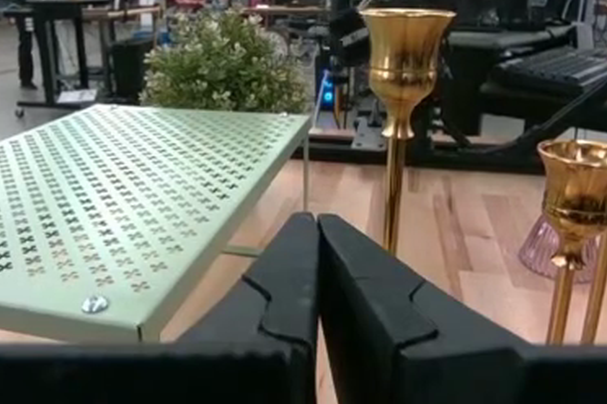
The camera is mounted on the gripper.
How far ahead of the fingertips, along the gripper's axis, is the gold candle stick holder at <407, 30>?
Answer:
0.081 meters
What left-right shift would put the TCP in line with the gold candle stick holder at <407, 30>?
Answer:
0.035 meters right
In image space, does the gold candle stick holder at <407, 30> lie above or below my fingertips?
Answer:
above
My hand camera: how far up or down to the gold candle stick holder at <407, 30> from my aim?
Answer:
0.031 meters up
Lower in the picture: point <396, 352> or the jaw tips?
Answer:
point <396, 352>
